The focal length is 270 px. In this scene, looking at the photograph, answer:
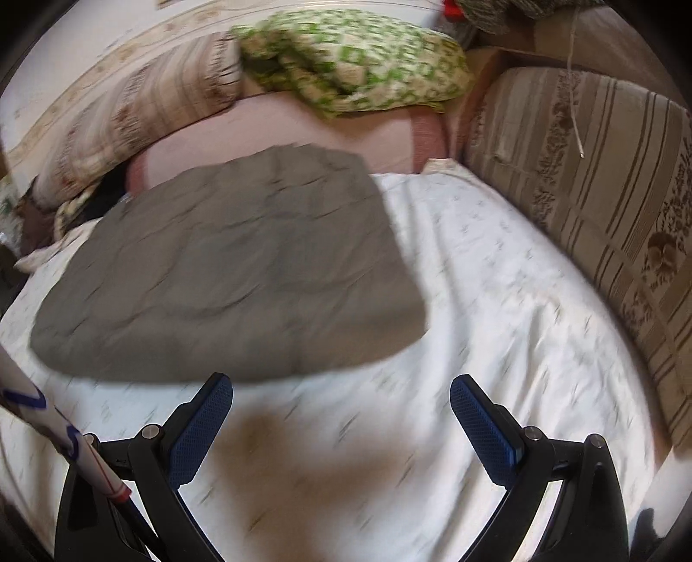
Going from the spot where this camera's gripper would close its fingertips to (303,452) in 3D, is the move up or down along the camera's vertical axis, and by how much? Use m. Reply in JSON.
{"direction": "down", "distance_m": 0.083}

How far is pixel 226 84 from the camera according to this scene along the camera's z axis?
1.281ft

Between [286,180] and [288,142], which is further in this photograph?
[288,142]

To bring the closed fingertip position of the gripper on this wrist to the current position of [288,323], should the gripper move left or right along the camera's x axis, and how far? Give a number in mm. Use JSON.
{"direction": "left", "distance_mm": 38}

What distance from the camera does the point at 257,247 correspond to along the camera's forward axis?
217mm

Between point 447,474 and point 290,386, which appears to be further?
point 290,386

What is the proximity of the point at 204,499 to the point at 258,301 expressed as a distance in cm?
17.3

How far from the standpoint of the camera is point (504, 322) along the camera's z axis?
0.24 metres

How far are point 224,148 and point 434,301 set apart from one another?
0.52m

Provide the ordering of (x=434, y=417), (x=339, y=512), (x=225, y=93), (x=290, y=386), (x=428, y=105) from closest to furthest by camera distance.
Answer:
(x=339, y=512)
(x=434, y=417)
(x=290, y=386)
(x=225, y=93)
(x=428, y=105)

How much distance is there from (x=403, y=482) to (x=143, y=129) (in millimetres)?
768

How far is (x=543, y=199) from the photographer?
342 mm

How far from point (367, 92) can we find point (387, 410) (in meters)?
0.49

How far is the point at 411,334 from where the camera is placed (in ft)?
0.68

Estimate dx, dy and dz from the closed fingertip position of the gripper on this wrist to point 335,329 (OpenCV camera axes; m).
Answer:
(-0.006, -0.015, 0.056)

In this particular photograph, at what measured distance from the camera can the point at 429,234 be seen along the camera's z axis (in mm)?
349

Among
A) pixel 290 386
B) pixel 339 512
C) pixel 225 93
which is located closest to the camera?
pixel 339 512

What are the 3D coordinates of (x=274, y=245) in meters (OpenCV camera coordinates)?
(-0.057, -0.045, 0.220)

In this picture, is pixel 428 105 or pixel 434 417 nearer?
pixel 434 417

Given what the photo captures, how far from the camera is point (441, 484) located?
14.6cm

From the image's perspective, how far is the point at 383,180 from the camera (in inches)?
19.45

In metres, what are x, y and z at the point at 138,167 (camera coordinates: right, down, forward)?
(-0.506, -0.326, 0.456)

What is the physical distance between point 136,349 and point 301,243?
0.17m

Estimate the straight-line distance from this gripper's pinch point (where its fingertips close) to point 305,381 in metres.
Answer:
0.11

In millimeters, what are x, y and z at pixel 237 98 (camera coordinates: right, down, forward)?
(-256, -490, 477)

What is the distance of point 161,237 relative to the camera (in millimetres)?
218

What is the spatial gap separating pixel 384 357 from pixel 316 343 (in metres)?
0.07
